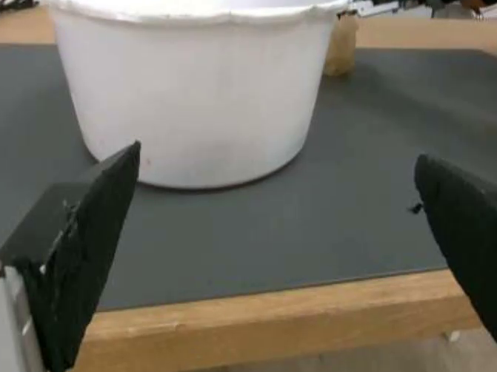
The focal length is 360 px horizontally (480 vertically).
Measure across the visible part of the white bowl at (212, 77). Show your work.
Physical size ≈ 17.6 cm
Opposite edges: (64, 68), (318, 84)
Apparent size = √((318 − 64)² + (84 − 68)²) = 255 px
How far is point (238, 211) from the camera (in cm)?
23.6
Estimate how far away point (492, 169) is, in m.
0.298
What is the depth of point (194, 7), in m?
0.381
